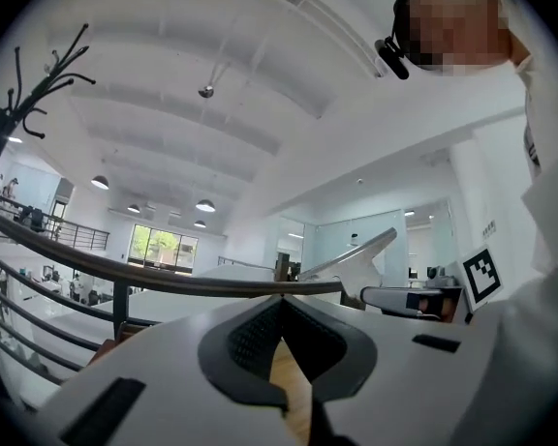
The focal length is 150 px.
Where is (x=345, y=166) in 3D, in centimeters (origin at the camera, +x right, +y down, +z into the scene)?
(78.2, -66.4, 157.7)

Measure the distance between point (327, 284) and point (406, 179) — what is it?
119.45 inches

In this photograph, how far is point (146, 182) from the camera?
4534 millimetres

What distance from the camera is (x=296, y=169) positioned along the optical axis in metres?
2.504

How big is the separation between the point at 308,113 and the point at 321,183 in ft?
4.536

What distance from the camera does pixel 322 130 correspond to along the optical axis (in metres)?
2.092

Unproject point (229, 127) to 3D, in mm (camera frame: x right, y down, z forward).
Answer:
(-1124, -2161, 2855)

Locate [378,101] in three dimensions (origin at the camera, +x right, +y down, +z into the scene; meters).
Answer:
(1.194, -1.472, 1.247)

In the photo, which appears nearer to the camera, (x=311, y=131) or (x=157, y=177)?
(x=311, y=131)

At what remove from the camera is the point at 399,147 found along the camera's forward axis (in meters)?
1.040

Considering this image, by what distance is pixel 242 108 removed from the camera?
2406 millimetres

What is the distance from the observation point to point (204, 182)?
15.747 ft

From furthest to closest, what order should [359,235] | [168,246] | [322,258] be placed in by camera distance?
1. [168,246]
2. [322,258]
3. [359,235]

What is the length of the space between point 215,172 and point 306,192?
3466mm

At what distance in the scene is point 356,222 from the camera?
3.389m

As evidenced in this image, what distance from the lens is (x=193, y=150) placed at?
11.292ft

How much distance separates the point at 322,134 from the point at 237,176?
10.659 feet

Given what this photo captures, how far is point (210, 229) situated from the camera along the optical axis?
243.41 inches

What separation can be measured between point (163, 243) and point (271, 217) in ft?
18.069

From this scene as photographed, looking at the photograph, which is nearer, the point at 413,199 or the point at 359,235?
the point at 413,199

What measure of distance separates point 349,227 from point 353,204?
602 mm

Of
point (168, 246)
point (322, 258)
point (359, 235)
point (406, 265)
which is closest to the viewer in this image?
point (406, 265)
